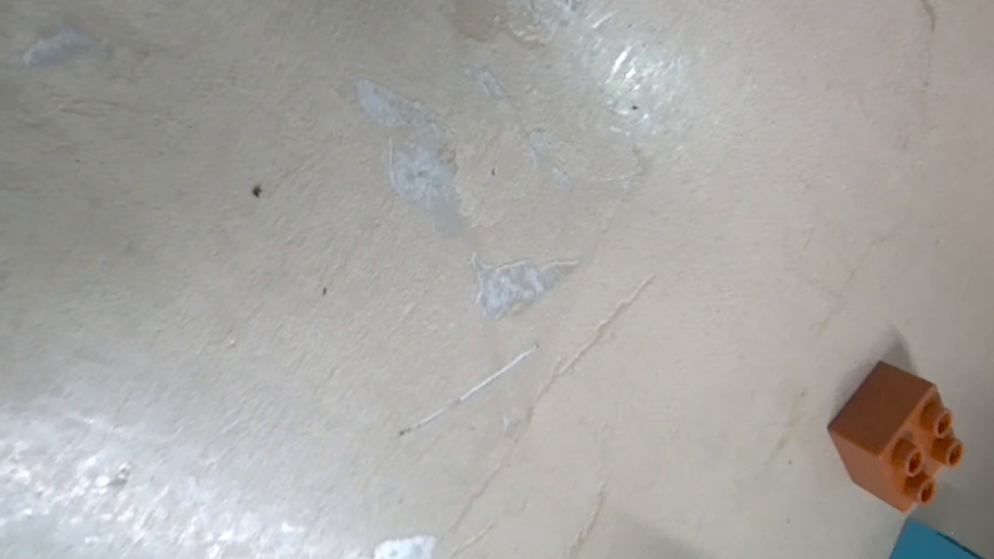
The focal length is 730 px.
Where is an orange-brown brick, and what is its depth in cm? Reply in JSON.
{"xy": [895, 437], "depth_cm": 23.0}
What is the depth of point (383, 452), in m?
0.166
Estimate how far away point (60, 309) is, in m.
0.130
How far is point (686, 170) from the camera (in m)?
0.191
